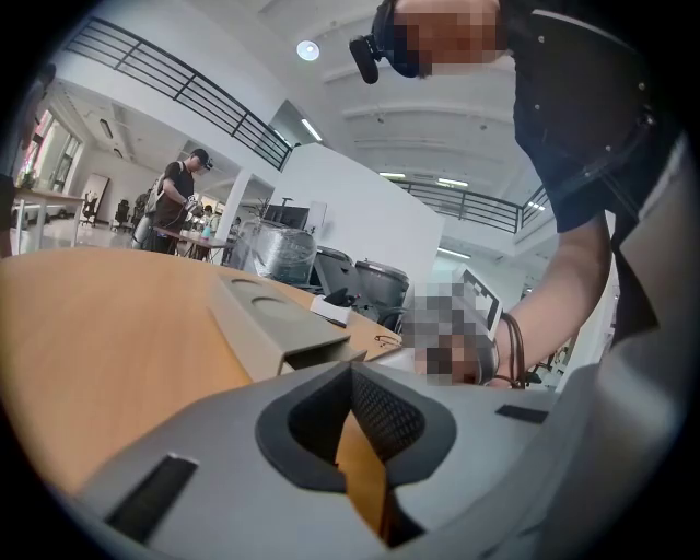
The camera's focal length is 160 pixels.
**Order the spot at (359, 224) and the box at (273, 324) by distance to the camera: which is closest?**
box at (273, 324)

